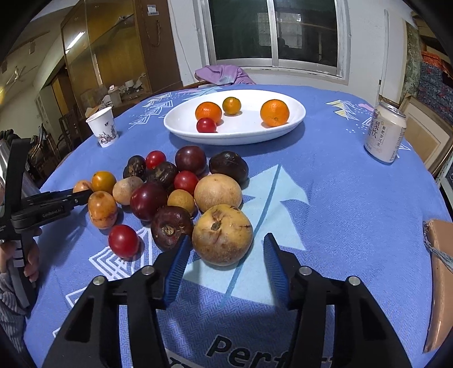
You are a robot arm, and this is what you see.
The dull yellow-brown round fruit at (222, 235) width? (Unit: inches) About 1.7 inches.
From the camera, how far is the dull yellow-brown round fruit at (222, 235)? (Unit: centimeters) Approximately 11.6 centimeters.
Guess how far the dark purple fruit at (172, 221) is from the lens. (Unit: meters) Roughly 0.137 meters.
